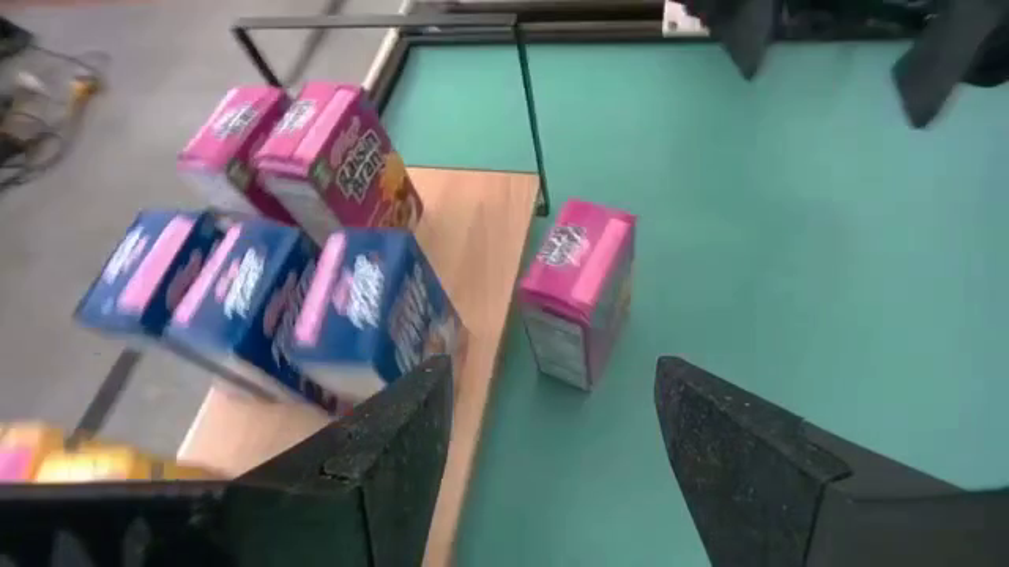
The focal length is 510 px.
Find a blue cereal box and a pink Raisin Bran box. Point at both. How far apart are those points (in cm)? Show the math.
Blue cereal box: pixel (380, 322), depth ≈ 21.7 cm
Pink Raisin Bran box: pixel (576, 282), depth ≈ 25.9 cm
Gap across the image ≈ 9.0 cm
Depth gap = 25.9 − 21.7 = 4.2 cm
Distance = √(gap across the image² + depth gap²) = √(9.0² + 4.2²) = 9.9 cm
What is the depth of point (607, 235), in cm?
26.9
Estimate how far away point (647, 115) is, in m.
0.46
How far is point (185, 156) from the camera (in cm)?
29.1
